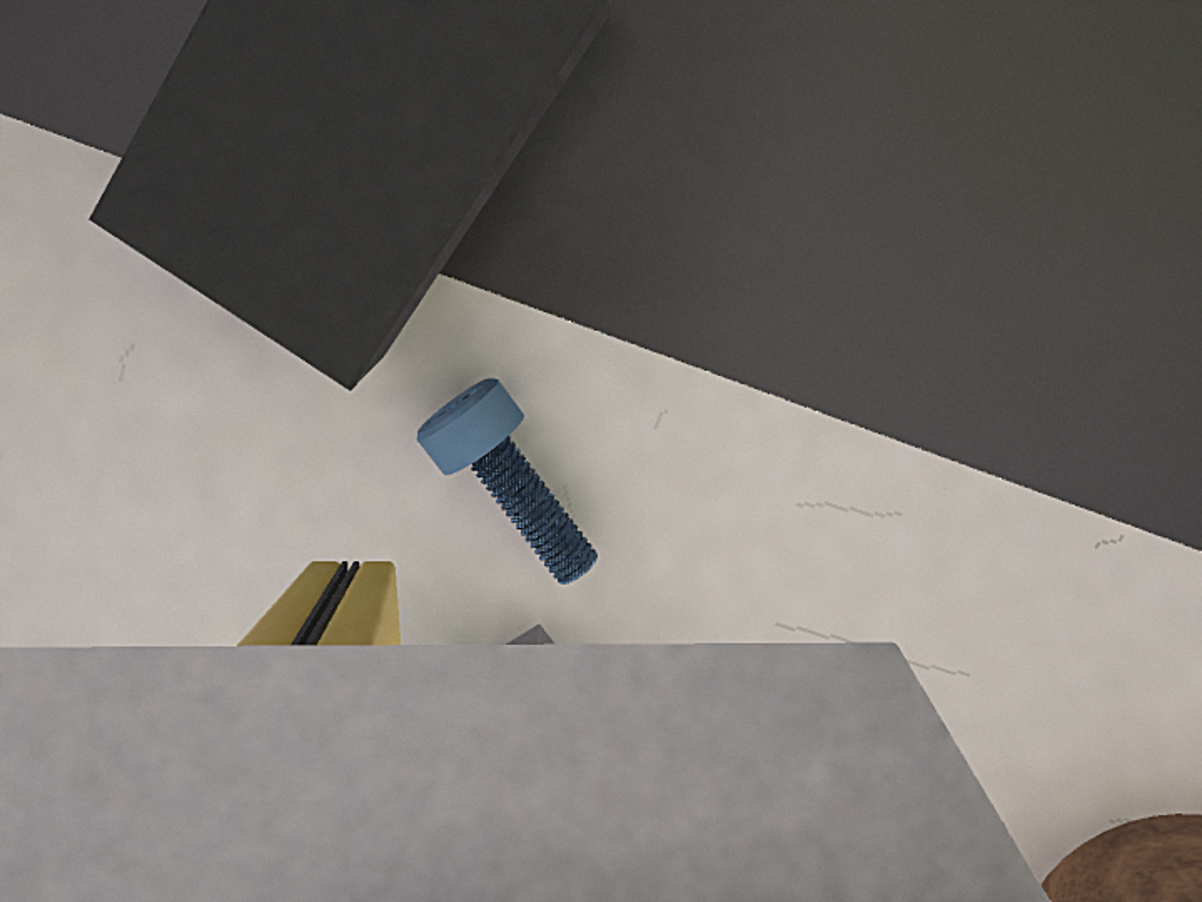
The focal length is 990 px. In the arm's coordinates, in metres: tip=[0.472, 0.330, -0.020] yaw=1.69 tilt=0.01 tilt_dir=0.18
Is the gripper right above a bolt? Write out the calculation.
Bolt: at (506, 473)
Going straight down, the gripper lands at: (434, 462)
Error right in the picture: about 0.014 m
Error up in the picture: about -0.002 m
Picture right, in the arm's axes = (cos(yaw), sin(yaw)) = (cos(1.69), sin(1.69)) = (-0.119, 0.993)
Picture up, in the arm's axes = (-sin(yaw), cos(yaw)) = (-0.993, -0.119)
Move = error right * picture right + error up * picture up = 0.014 * (-0.119, 0.993) + (-0.002) * (-0.993, -0.119) = (0.000, 0.014) m
Target = tip + move = (0.472, 0.330) + (0.000, 0.014) = (0.472, 0.344) m
Length of the move = sqrt(0.000^2 + 0.014^2) = 0.014 m
Lined up (within 0.02 m)? 0.014 < 0.02, so yes
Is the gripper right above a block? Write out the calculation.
Block: at (336, 156)
Going straight down, the gripper lands at: (434, 462)
Error right in the picture: about -0.009 m
Error up in the picture: about 0.056 m
Picture right, in the arm's axes = (cos(yaw), sin(yaw)) = (cos(1.69), sin(1.69)) = (-0.119, 0.993)
Picture up, in the arm's axes = (-sin(yaw), cos(yaw)) = (-0.993, -0.119)
Move = error right * picture right + error up * picture up = -0.009 * (-0.119, 0.993) + 0.056 * (-0.993, -0.119) = (-0.055, -0.016) m
Target = tip + move = (0.472, 0.330) + (-0.055, -0.016) = (0.417, 0.314) m
Length of the move = sqrt((-0.055)^2 + (-0.016)^2) = 0.057 m
Lined up (within 0.02 m)? 0.057 >= 0.02, so no
